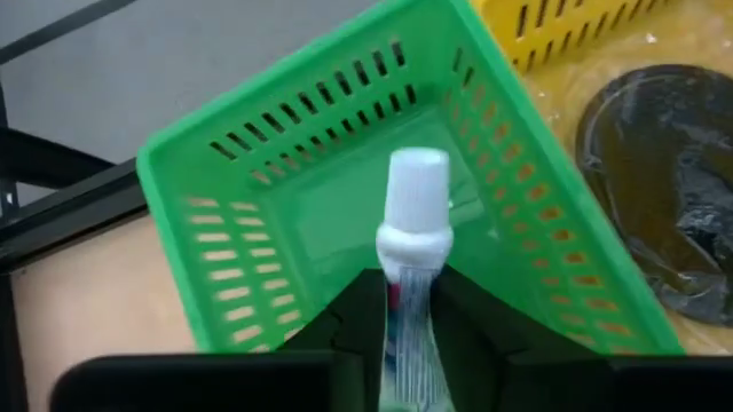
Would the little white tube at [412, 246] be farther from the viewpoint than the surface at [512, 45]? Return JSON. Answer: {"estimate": false}
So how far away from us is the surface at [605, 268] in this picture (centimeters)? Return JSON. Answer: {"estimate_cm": 9.2}
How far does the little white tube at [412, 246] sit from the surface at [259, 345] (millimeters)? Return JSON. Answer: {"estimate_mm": 63}
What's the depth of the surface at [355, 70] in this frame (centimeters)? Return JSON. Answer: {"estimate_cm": 12.1}
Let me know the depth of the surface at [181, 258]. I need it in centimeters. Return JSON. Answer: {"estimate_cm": 10.5}
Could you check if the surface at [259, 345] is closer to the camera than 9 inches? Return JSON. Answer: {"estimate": true}
